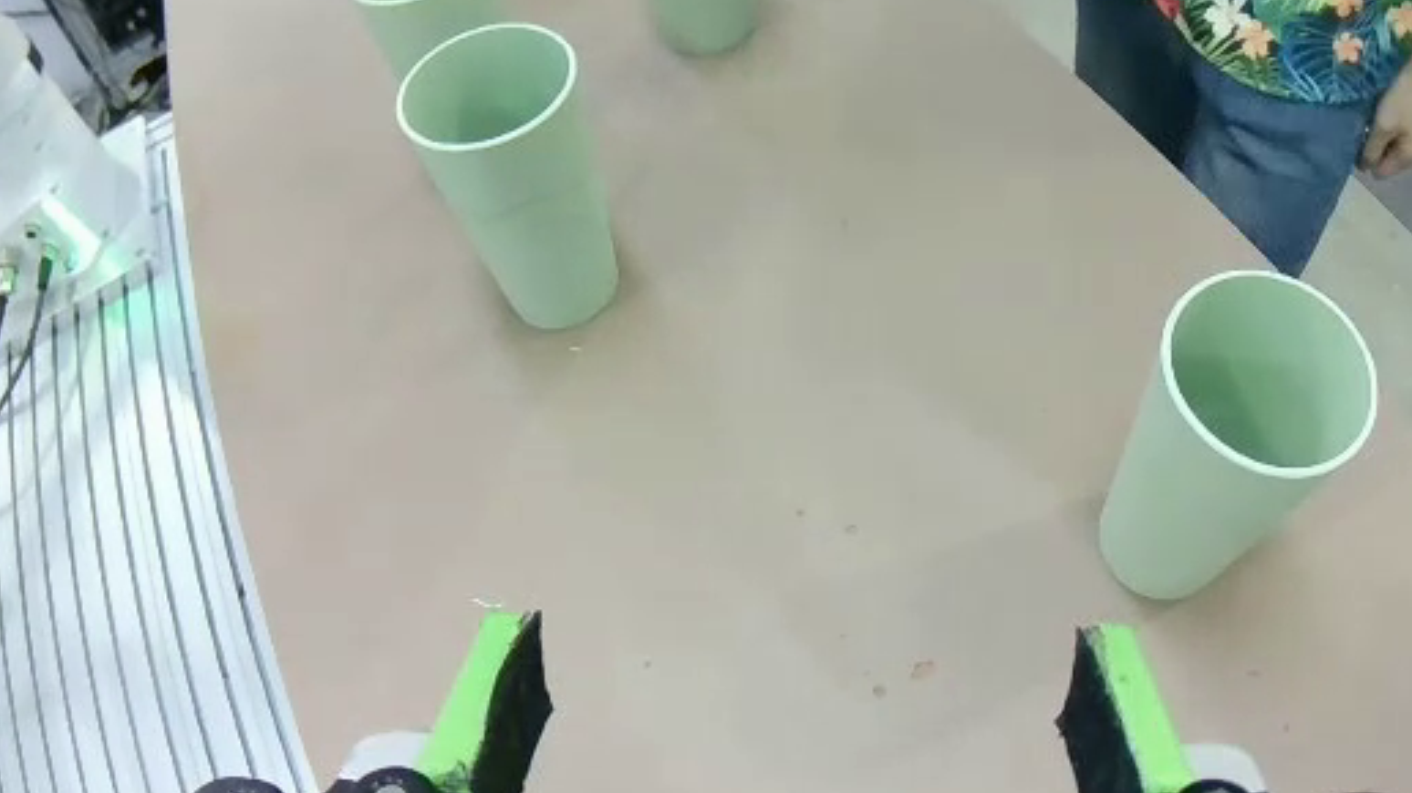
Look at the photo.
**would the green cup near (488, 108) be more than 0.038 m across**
yes

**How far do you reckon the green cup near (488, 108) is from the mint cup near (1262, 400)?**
~0.399 m

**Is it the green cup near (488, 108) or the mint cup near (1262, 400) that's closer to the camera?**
the mint cup

